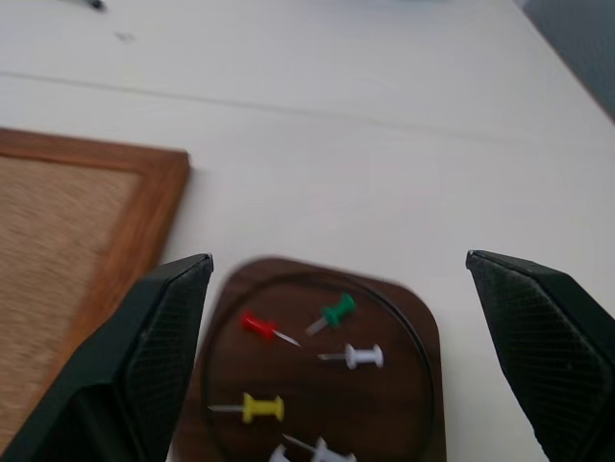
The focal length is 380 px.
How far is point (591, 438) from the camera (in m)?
0.060
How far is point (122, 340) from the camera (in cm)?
6.1
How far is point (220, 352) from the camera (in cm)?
14.4
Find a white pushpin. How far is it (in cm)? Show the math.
Pixel: (356, 356)
Edge pixels: (318, 356), (382, 356)
Apparent span = 382 - 318 = 64 px
Real span: about 2.6 cm
Depth = focal length * real span / apparent span = 380 * 2.6 / 64 = 15.4 cm
